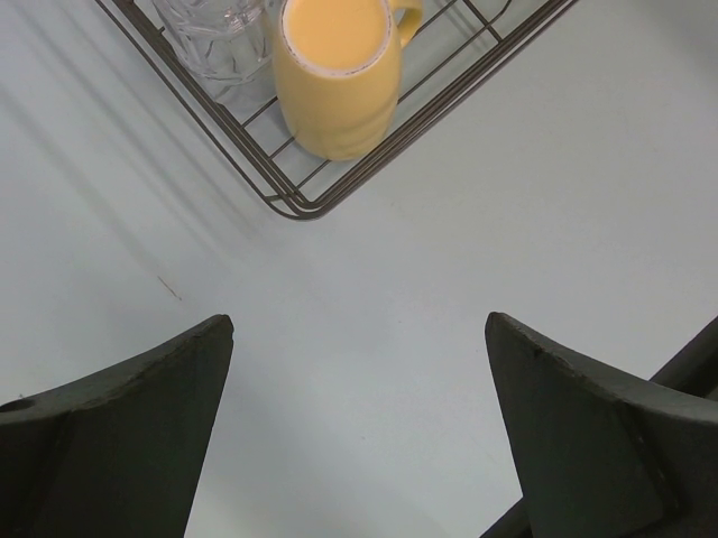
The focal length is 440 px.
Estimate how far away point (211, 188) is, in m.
0.34
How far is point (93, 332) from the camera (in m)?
0.34
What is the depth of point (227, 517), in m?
0.34
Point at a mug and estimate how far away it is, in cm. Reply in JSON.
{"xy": [338, 47], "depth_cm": 22.0}
